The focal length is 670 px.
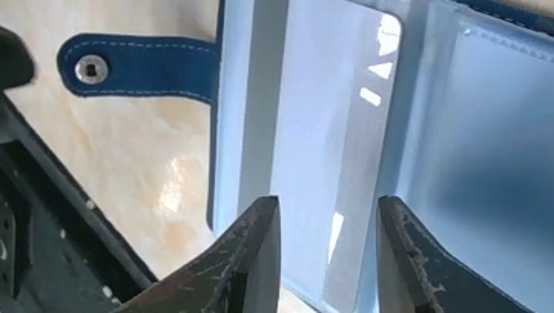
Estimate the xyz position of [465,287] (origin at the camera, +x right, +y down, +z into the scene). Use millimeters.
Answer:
(26, 18, 91)

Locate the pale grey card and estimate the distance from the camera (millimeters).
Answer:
(309, 131), 180 millimeters

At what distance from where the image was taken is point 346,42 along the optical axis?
16.2 cm

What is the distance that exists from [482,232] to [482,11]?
0.049 metres

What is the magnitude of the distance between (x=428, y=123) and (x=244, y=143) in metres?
0.066

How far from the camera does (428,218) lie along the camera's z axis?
15.7 cm

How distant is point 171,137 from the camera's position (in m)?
0.253

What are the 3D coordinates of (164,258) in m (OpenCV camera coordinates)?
(-0.044, 0.041, 0.277)

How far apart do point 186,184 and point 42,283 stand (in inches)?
6.76

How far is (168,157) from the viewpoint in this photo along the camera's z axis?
0.258 meters

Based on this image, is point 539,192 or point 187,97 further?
point 187,97

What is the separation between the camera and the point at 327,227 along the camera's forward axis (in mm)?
184

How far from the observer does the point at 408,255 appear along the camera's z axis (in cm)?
10.5

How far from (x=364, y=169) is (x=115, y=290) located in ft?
0.629

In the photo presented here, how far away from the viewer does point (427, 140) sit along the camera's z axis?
15.3cm

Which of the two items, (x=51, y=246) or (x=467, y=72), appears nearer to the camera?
(x=467, y=72)

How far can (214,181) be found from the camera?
0.217 metres

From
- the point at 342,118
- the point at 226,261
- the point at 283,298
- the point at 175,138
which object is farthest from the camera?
the point at 175,138
